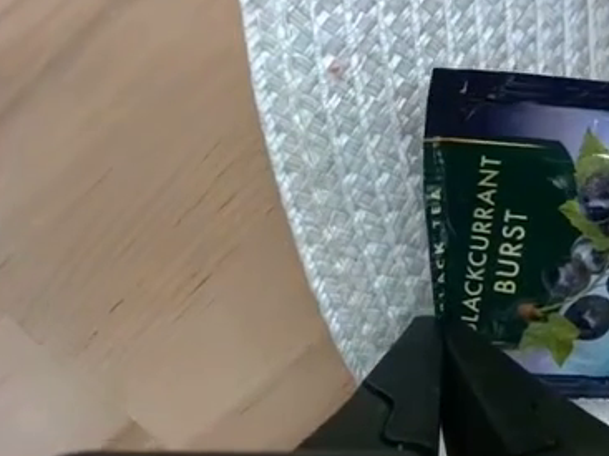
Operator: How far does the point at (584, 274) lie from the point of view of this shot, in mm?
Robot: Approximately 93mm.
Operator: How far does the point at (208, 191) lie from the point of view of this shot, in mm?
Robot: Approximately 102mm.
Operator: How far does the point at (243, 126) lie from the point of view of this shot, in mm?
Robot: Approximately 99mm.
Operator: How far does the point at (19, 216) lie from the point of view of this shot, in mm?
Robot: Approximately 103mm.
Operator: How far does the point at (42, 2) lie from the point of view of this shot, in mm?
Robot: Approximately 96mm.
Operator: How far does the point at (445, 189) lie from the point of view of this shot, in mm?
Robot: Approximately 93mm.
